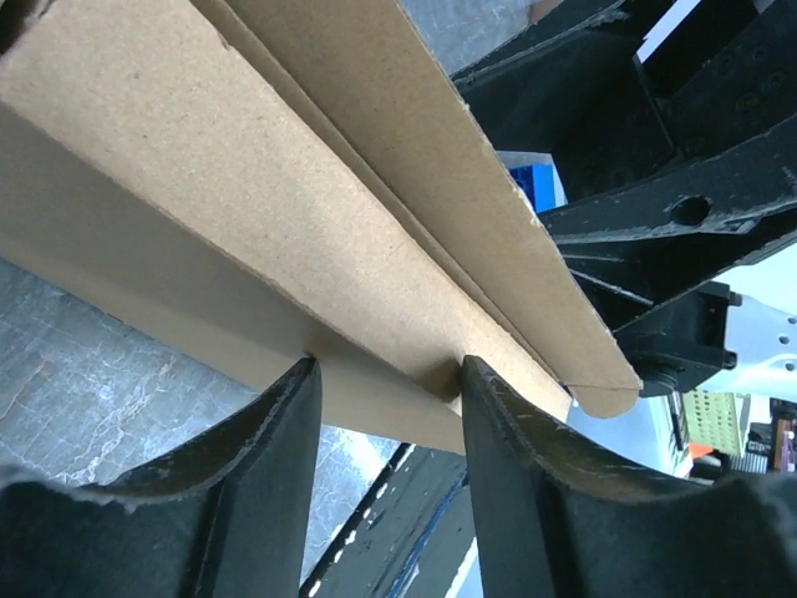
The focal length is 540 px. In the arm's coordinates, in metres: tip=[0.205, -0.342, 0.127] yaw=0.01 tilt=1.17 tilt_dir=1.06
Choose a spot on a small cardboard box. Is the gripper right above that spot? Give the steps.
Small cardboard box: at (217, 156)
Going straight down, the gripper lands at: (388, 367)
Error right in the picture ~ -0.060 m
Error up in the picture ~ 0.044 m
Picture right, in the arm's axes = (cos(yaw), sin(yaw)) = (cos(0.01), sin(0.01)) = (1.000, 0.010)
Picture up, in the arm's axes = (-sin(yaw), cos(yaw)) = (-0.010, 1.000)
Move = error right * picture right + error up * picture up = -0.060 * (1.000, 0.010) + 0.044 * (-0.010, 1.000) = (-0.060, 0.043) m
Target = tip + move = (0.205, -0.342) + (-0.060, 0.043) = (0.145, -0.299) m
Distance to move = sqrt((-0.060)**2 + 0.043**2) = 0.074 m
Lined up (within 0.02 m)? 0.074 >= 0.02, so no
